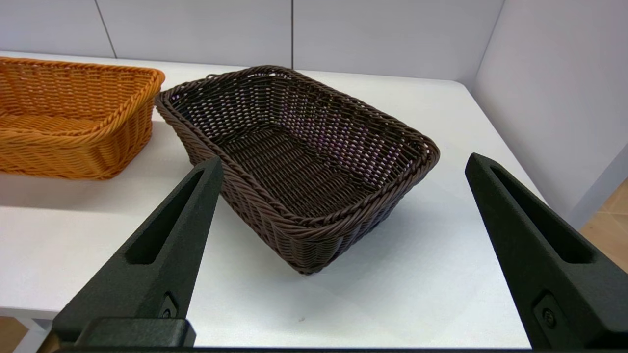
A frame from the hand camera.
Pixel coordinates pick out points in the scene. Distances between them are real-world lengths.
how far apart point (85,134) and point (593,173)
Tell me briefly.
About 0.588 m apart.
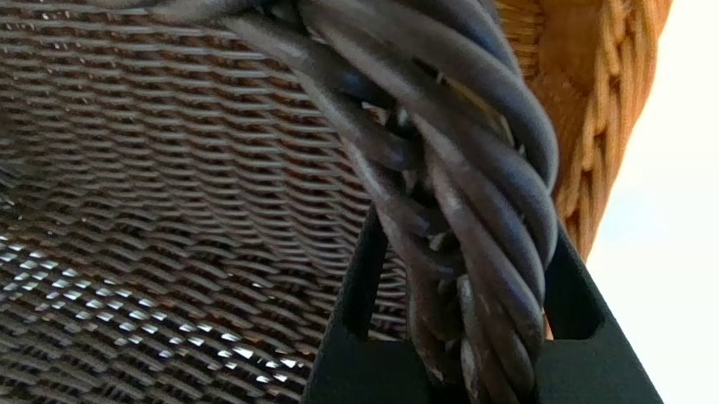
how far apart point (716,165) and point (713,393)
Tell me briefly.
About 0.125 m apart.
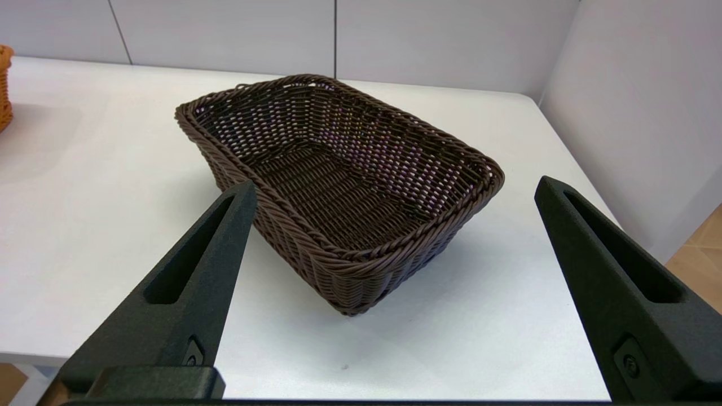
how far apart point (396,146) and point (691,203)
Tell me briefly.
About 0.315 m apart.
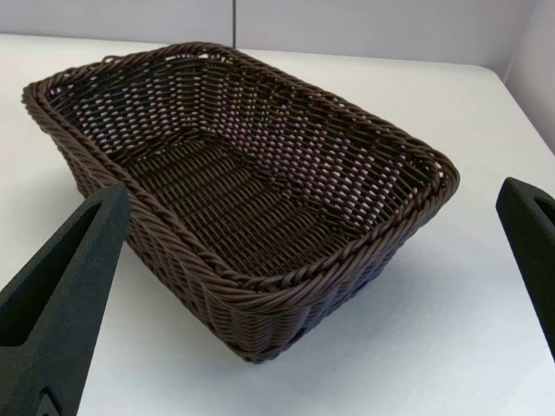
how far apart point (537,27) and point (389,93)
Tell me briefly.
About 0.226 m apart.
